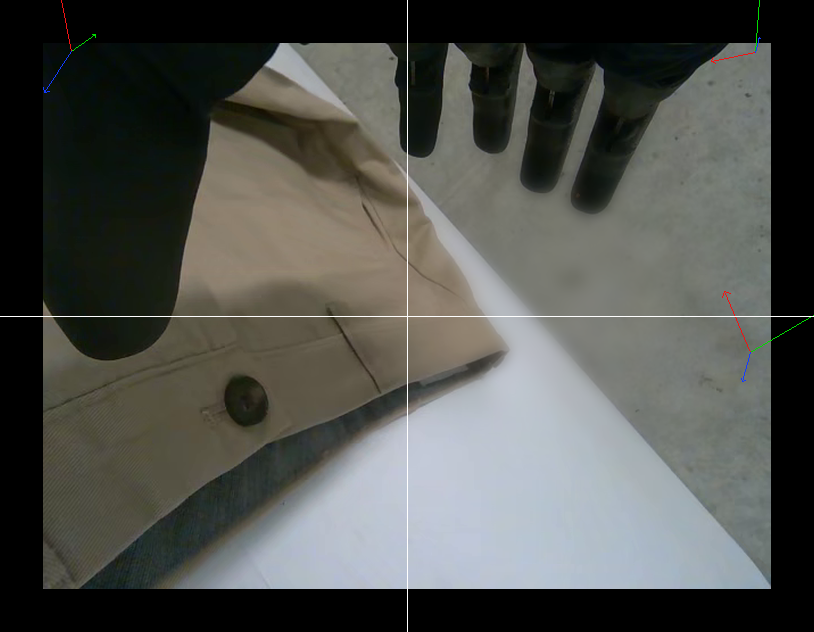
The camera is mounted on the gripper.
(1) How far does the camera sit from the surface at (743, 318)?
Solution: around 523 mm
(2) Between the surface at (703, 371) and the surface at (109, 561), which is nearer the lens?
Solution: the surface at (109, 561)
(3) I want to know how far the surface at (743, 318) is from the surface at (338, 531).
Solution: around 558 mm
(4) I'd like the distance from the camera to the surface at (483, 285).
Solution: around 557 mm
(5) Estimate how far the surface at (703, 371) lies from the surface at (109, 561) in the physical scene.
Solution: around 623 mm
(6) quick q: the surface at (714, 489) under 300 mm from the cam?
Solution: no
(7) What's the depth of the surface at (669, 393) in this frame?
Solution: around 570 mm
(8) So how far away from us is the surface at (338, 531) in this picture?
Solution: around 170 mm
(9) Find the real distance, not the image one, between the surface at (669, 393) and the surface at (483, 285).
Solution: around 278 mm
